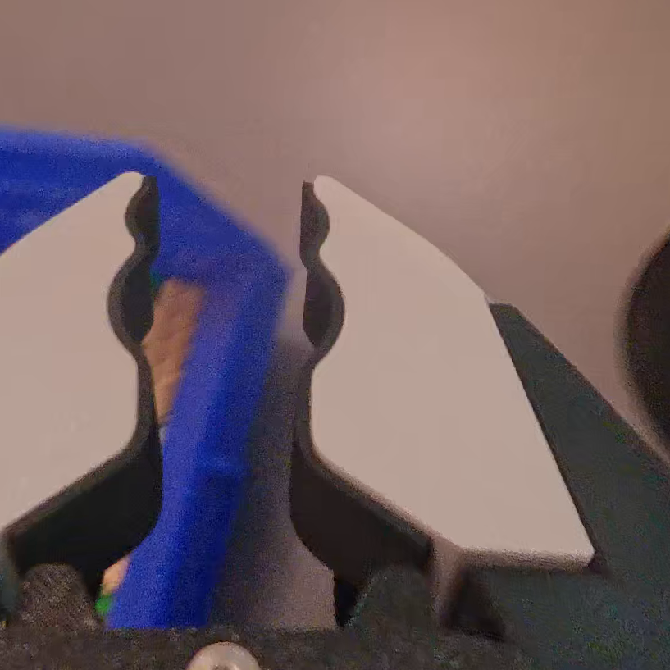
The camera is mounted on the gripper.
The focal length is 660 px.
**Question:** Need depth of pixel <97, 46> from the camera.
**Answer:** From the lens, pixel <97, 46> is about 0.300 m away.

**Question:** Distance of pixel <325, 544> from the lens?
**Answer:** Pixel <325, 544> lies at roughly 0.080 m from the camera.

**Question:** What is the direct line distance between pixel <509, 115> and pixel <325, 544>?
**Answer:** A string stretched from pixel <509, 115> to pixel <325, 544> would measure 0.193 m.

